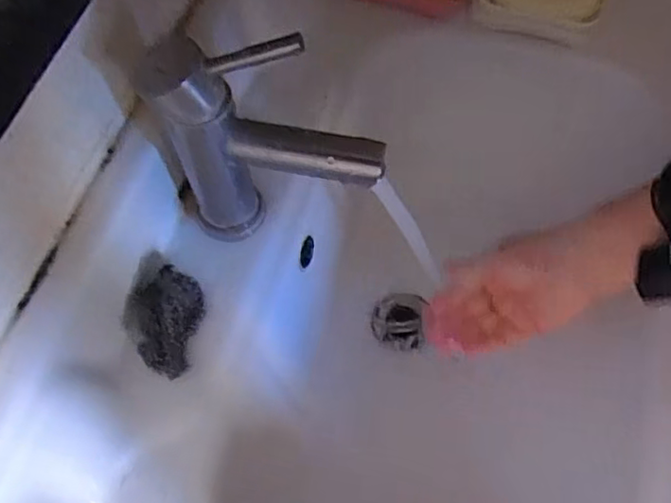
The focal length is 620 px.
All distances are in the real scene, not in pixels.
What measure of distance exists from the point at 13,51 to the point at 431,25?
465 millimetres

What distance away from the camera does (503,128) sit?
1.922ft

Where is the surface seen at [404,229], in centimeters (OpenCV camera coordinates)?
(5.4, -1.7, 48.6)

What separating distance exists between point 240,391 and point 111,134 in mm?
212

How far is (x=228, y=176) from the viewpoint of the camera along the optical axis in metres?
0.46

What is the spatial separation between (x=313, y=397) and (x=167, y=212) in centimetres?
20.7

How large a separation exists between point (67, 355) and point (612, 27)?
1.737 feet

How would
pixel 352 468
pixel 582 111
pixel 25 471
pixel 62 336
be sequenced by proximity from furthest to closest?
pixel 582 111 → pixel 352 468 → pixel 62 336 → pixel 25 471

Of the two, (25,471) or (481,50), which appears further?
(481,50)

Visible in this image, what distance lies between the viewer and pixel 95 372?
0.43m

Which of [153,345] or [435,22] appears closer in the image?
[153,345]

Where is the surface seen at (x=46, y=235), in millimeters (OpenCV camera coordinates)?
(-185, -10, 398)

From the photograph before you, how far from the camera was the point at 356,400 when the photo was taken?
1.820 ft

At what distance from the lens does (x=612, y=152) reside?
1.864 ft

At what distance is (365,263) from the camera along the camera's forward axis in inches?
23.91

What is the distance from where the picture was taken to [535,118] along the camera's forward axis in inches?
22.84

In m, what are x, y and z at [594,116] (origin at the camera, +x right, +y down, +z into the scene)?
(0.239, -0.124, 0.572)

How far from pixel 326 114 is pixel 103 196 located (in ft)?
0.80

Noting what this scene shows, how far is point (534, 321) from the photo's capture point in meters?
0.48

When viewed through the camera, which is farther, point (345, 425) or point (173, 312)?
point (345, 425)

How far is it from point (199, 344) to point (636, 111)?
435mm

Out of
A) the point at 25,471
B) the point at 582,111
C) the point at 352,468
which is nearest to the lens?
the point at 25,471

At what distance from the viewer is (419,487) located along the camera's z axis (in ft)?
1.63
